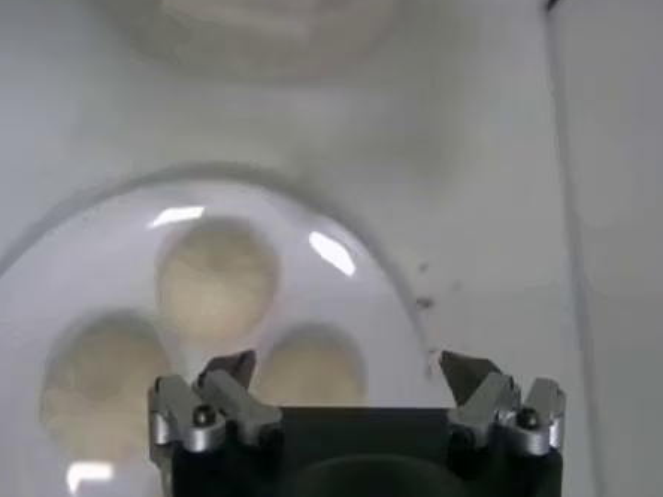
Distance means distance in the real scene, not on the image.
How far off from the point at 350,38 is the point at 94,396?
295 mm

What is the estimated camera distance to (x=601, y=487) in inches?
14.15

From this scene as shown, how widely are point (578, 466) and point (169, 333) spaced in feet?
1.004

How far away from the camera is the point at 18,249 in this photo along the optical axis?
11.81 inches

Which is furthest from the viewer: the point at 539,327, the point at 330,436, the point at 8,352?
the point at 539,327

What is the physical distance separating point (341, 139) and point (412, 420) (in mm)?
225

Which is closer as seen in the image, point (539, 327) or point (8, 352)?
point (8, 352)

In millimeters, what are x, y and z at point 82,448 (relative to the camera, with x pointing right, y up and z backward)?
(-154, -123, -299)

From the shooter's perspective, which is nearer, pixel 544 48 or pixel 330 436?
pixel 330 436

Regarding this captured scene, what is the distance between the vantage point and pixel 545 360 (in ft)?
1.166

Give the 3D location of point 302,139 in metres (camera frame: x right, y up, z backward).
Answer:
(-0.020, 0.075, -0.334)

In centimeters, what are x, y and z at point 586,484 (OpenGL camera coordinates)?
(18.6, -17.2, -35.7)

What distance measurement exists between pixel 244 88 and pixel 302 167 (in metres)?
0.068

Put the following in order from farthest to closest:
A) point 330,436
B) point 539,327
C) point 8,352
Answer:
point 539,327 > point 8,352 > point 330,436

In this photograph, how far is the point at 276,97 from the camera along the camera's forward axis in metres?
0.336

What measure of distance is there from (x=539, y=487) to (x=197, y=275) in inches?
9.33

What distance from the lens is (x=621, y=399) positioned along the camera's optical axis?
36.7cm

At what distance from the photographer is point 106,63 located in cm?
31.9

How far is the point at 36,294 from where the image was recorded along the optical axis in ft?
0.984

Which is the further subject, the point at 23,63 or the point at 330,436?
the point at 23,63

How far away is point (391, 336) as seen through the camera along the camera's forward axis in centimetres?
33.2

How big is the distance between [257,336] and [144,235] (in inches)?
3.86

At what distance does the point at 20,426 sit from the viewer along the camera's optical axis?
29.5cm
